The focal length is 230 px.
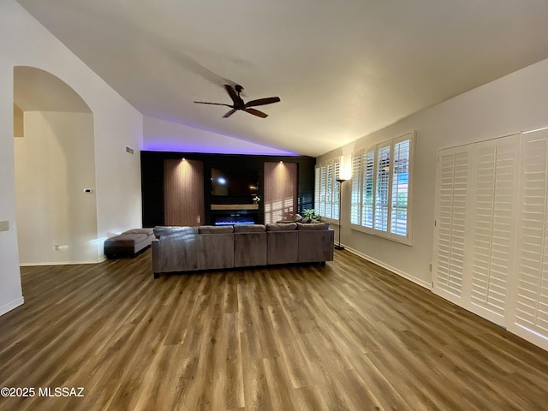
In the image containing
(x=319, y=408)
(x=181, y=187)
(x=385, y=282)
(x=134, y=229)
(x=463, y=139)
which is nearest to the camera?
(x=319, y=408)

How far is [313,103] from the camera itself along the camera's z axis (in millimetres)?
3930

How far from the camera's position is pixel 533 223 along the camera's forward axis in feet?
7.38

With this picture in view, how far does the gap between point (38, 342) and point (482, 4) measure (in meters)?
4.63

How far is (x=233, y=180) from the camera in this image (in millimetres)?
7793

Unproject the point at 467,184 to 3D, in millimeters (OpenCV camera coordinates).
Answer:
(2385, -258, 2857)

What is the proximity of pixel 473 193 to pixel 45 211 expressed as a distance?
6.84m

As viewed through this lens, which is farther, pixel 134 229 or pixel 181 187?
pixel 181 187

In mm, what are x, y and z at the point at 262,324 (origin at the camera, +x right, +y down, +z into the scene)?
(-124, 1276, 2500)

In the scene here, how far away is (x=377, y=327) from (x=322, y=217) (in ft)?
16.8

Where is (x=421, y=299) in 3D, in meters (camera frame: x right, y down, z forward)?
(1.99, 1.26, 3.13)

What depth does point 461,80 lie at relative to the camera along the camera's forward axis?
8.73ft

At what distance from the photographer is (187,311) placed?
2762 millimetres

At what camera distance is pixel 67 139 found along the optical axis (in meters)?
4.36

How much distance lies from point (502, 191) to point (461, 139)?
0.85m

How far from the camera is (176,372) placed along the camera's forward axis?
1808 millimetres

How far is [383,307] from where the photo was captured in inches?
114

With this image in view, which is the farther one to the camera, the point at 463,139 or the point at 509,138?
the point at 463,139

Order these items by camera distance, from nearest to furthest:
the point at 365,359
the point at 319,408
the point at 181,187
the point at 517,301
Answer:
the point at 319,408
the point at 365,359
the point at 517,301
the point at 181,187

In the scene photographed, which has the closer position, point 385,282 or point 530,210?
point 530,210

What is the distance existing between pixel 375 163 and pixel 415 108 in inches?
51.0

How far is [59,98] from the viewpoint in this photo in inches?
157

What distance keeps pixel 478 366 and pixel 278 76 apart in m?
3.84
